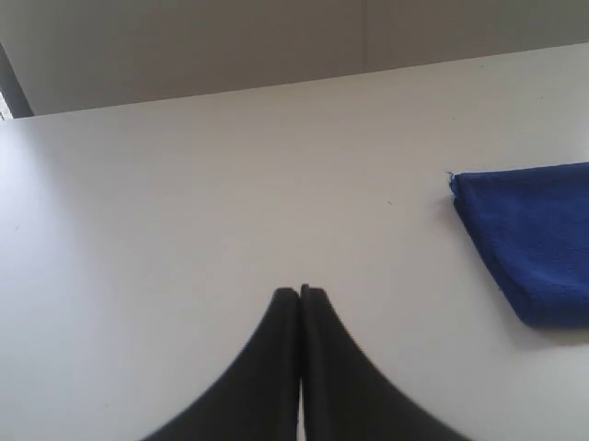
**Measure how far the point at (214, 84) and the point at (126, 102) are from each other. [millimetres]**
147 millimetres

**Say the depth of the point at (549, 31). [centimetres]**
75.1 centimetres

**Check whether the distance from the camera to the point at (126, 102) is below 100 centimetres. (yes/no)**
yes

